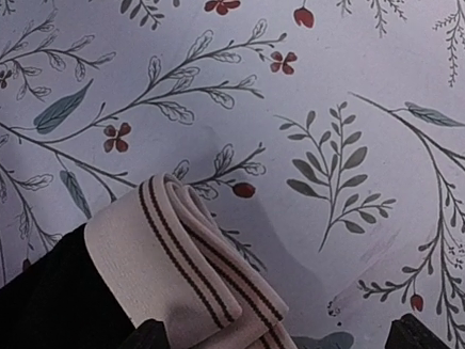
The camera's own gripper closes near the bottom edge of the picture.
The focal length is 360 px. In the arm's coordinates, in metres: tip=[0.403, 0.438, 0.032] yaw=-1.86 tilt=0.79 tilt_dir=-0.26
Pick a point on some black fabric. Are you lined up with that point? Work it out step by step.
Black fabric: pixel (23, 346)
Going straight down, the gripper lands at: (279, 332)
Error right in the image: about -0.096 m
Error up in the image: about -0.015 m
Image right, in the arm's axes = (cos(yaw), sin(yaw)) = (cos(-1.86), sin(-1.86)) = (-0.285, -0.958)
Image up, in the arm's axes = (-sin(yaw), cos(yaw)) = (0.958, -0.285)
Move = error right * image right + error up * image up = -0.096 * (-0.285, -0.958) + (-0.015) * (0.958, -0.285) = (0.013, 0.096) m
New position = tip + move = (0.403, 0.438) + (0.013, 0.096) = (0.416, 0.534) m
Length of the move = sqrt(0.013^2 + 0.096^2) = 0.097 m
Lined up (within 0.02 m)? 0.097 >= 0.02, so no
